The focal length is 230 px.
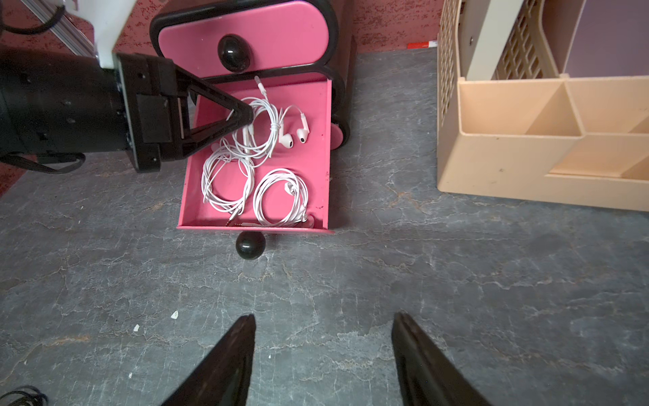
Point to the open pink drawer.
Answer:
(325, 158)

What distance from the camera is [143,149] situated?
15.3cm

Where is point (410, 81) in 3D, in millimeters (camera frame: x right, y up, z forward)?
(151, 181, 378)

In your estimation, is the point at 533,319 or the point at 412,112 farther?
the point at 412,112

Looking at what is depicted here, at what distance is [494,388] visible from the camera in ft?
0.599

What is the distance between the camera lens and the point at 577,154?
0.702 ft

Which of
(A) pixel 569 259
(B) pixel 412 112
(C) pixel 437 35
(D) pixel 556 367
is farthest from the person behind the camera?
(C) pixel 437 35

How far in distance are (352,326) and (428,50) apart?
0.437 meters

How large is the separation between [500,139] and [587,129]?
0.116 meters

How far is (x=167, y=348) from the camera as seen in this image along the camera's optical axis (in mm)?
248

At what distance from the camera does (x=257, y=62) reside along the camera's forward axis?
236mm

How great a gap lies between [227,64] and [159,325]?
0.910 ft

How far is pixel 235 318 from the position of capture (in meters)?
0.250

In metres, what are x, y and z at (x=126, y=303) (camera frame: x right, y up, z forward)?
(-0.241, -0.123, 0.284)

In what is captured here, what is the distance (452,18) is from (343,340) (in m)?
0.384

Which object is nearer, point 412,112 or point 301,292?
point 301,292

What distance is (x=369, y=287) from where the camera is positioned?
23.8 cm

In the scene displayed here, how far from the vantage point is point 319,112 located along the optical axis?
10.62 inches
